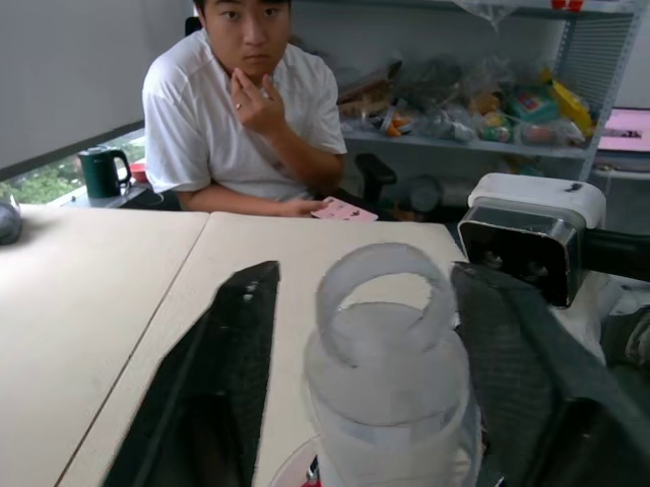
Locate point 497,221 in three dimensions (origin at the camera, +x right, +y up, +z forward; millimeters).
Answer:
(63, 9, 145)

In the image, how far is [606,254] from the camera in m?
0.135

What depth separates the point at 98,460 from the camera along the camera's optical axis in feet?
0.893

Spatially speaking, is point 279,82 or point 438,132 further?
point 438,132

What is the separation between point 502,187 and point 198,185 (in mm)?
836

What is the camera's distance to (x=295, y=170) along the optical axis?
894mm

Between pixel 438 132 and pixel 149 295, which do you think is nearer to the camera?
pixel 149 295

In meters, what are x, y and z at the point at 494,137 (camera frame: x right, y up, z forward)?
(0.633, 0.409, 1.492)

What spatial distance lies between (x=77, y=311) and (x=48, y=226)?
0.230 metres

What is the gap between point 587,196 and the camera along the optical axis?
0.448ft

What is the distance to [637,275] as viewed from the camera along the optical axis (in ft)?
0.438

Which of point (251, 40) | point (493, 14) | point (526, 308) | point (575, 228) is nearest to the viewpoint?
point (526, 308)

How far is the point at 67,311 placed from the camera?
0.406 meters

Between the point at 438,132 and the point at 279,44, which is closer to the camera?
the point at 279,44

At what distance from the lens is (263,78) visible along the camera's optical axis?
2.626 ft

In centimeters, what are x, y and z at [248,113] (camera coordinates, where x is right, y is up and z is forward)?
(-15.2, 26.4, 79.1)

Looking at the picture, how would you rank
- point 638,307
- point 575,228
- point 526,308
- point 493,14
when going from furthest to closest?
point 493,14 > point 638,307 > point 575,228 > point 526,308

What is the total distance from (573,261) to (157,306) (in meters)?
0.397

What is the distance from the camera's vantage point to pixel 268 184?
3.034 feet

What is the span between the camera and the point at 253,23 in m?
0.756

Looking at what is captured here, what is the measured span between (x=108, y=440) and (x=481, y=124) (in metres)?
1.529

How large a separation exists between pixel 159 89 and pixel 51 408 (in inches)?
26.47

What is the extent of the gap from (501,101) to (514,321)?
1.680 m
